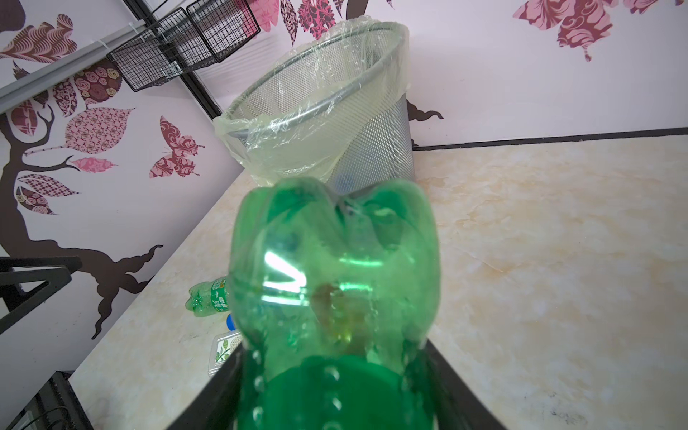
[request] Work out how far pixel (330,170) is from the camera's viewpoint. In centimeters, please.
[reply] 28.5
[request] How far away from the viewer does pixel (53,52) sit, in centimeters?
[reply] 53.2
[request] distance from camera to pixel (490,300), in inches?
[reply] 12.6
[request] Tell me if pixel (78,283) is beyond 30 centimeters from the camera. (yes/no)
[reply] Yes
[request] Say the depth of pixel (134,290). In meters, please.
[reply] 0.681
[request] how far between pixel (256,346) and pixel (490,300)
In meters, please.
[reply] 0.348
